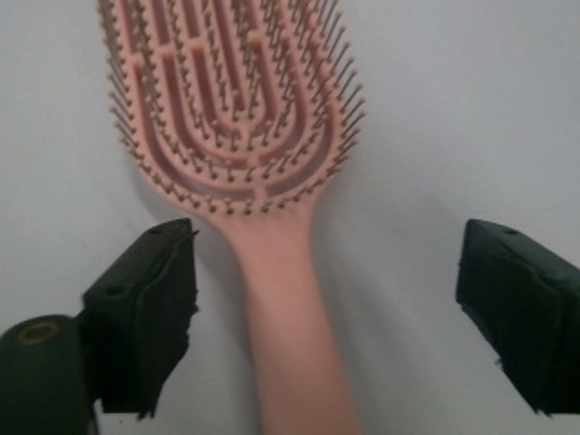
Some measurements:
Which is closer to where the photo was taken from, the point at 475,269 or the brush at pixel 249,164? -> The point at 475,269.
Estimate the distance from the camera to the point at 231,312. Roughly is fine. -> 129mm.
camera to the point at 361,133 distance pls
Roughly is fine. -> 142mm.
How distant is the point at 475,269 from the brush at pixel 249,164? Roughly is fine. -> 68mm.
